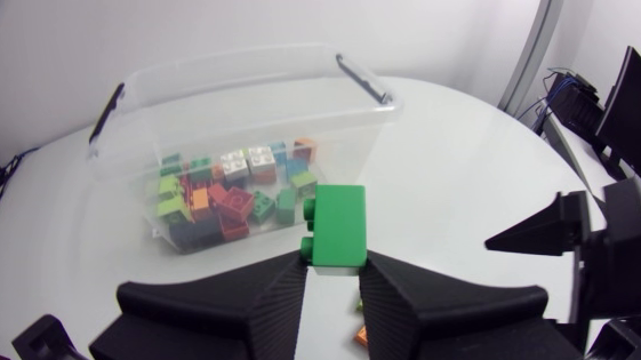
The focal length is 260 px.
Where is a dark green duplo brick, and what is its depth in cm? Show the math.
Location: (342, 223)
Edge pixels: (332, 268), (335, 186)
Span in pixels = sqrt((335 - 332)^2 + (268 - 186)^2) = 82 px
Real span ≈ 3.4 cm
Depth = focal length * real span / span in pixels = 260 * 3.4 / 82 = 10.8 cm
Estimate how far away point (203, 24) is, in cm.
42.8
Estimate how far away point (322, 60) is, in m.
0.33
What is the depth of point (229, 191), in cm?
22.3
